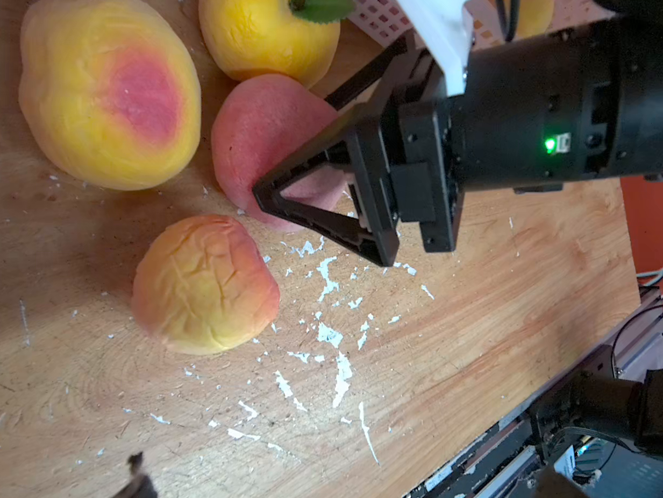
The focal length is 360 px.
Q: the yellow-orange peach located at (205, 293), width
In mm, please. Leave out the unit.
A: 67
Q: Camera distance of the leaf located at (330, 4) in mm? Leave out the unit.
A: 193
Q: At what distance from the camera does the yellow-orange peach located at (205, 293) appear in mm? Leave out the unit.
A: 167
